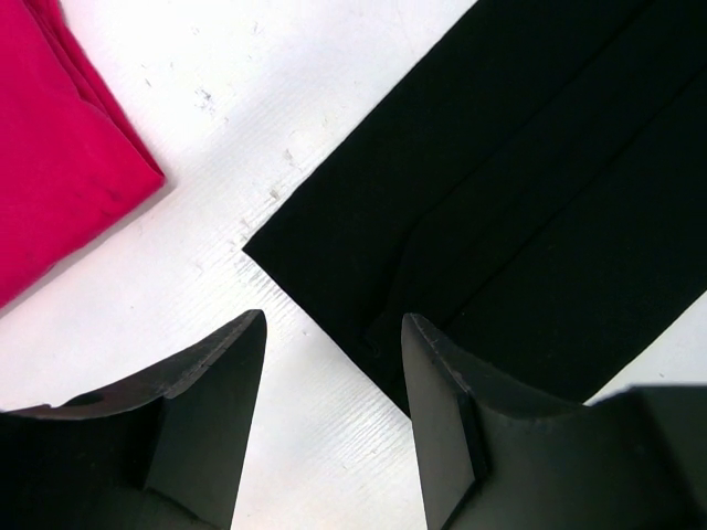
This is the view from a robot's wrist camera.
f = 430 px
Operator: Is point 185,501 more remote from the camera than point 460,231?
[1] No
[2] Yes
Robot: 1
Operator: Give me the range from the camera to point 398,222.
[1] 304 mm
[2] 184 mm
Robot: 1
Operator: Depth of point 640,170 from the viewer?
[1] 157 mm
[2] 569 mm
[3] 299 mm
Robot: 3
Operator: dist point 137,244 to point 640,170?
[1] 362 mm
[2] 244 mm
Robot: 1
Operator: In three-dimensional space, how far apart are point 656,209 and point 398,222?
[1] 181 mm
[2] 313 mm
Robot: 1
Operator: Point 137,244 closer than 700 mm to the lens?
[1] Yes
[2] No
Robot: 1
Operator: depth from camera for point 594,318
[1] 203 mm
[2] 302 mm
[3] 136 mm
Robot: 2
